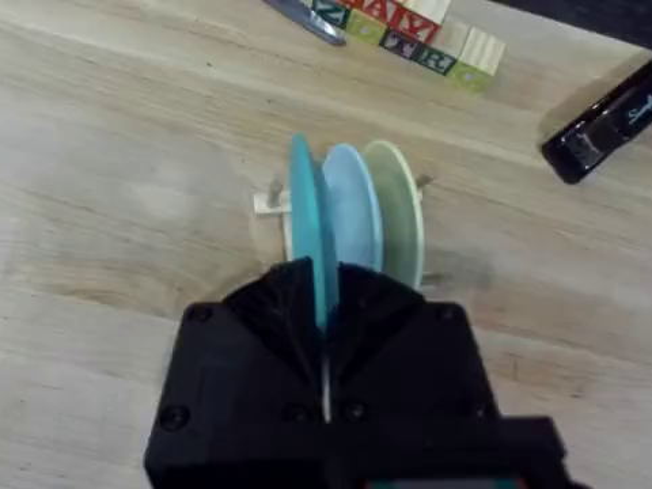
Query: Which one is closer up, the surface at (69, 409) or the cream-yellow plate at pixel (395, 197)?
Result: the cream-yellow plate at pixel (395, 197)
Query: Is the black stapler at pixel (626, 109) farther from the camera than the surface at (568, 107)? Reply YES or NO.
Result: NO
Query: If I'm looking through this camera, how far away is the surface at (49, 285)? Measure in m.
Result: about 0.342 m
Query: how far away is the surface at (356, 79) from the camera in this shot
Measure in m.
Result: about 0.393 m
Query: What's the distance to the surface at (461, 121) from the camera position? Measure in m.
Result: about 0.401 m
Query: How far back from the lens is the surface at (287, 224)? Measure in m.
Result: about 0.363 m
Query: For this image, determine the depth of the surface at (249, 22). Measure in m.
Result: about 0.386 m
Query: The cream-yellow plate at pixel (395, 197) and the black stapler at pixel (626, 109): distance? Measure in m.
Result: about 0.202 m
